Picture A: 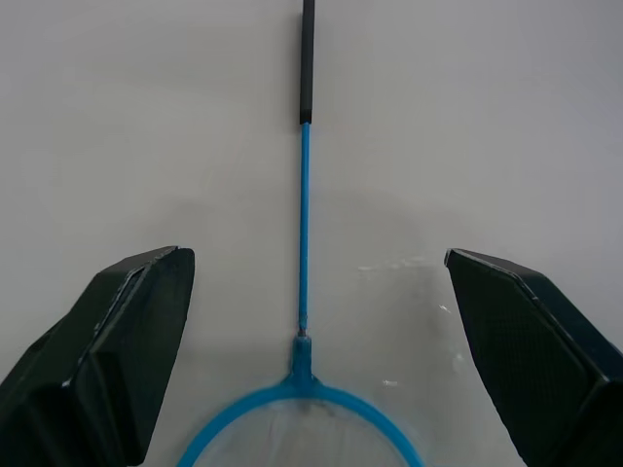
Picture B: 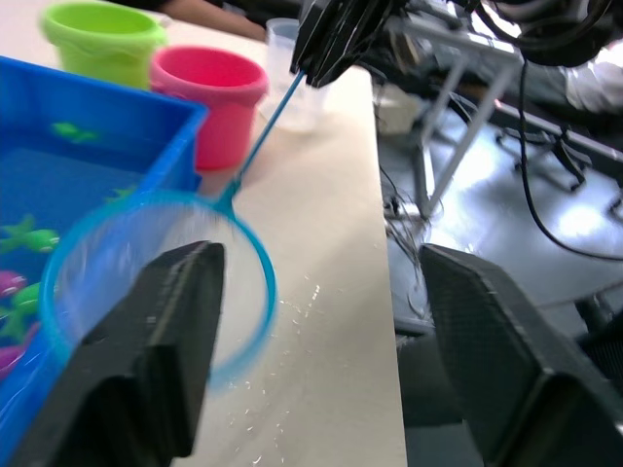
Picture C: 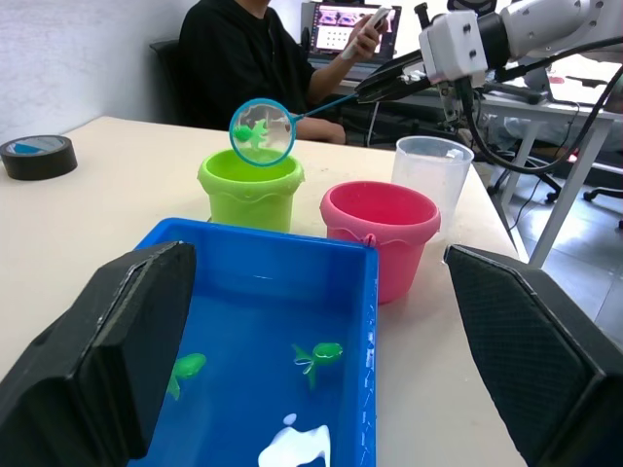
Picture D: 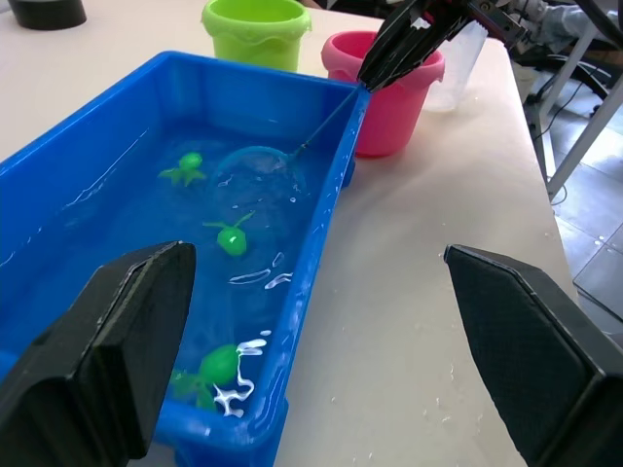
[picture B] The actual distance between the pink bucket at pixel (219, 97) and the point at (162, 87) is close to 5.4 cm.
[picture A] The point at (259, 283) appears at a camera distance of 11.2 cm.
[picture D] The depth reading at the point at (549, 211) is 36.7 cm.
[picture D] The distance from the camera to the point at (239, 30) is 34.8 cm.
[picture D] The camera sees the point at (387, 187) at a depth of 36.6 cm.
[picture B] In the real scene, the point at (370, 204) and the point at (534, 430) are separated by 35.5 cm, point to point.
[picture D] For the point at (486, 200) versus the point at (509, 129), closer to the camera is the point at (486, 200).
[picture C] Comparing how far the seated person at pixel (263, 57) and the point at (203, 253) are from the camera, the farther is the seated person at pixel (263, 57).
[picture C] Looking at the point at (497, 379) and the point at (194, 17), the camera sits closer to the point at (497, 379).
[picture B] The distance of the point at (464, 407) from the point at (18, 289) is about 23.2 cm.
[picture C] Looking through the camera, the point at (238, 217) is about 38.7 cm away.
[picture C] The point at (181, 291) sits 8.6 cm from the camera.
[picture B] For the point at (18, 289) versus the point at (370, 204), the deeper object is the point at (370, 204).
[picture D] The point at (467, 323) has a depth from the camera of 9.1 cm.
